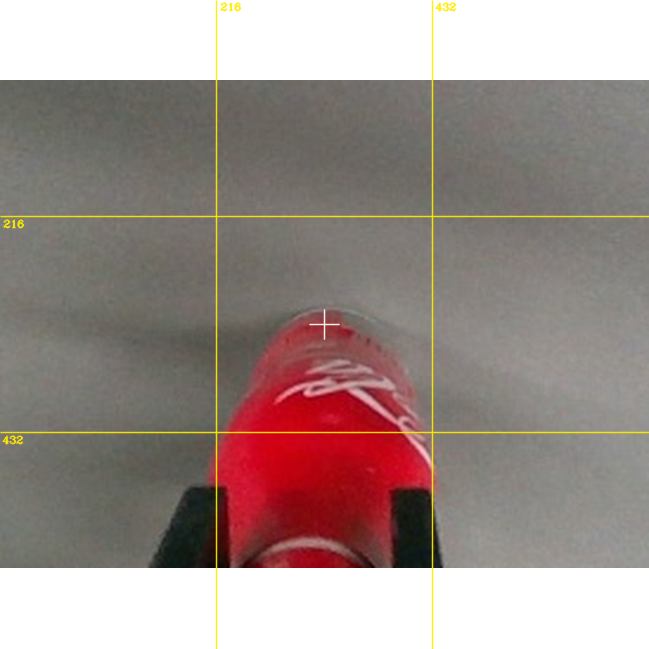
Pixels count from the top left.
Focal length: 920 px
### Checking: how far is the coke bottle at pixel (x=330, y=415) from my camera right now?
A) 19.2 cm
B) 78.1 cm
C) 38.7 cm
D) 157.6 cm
A

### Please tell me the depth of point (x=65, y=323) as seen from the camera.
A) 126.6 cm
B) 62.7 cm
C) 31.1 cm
C

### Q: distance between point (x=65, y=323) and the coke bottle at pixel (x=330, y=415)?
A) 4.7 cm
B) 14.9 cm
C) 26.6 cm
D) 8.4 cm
B

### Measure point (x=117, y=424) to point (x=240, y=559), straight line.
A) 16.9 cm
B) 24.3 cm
A

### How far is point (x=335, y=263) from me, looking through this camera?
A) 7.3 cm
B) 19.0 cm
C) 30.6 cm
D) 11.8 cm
C

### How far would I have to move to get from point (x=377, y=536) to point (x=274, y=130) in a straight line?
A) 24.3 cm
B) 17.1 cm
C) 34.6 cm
B

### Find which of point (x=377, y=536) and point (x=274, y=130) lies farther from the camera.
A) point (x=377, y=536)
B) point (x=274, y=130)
B

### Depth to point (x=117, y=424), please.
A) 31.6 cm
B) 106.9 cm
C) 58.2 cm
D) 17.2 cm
A

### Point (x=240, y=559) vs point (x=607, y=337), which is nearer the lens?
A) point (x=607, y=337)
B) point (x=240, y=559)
B

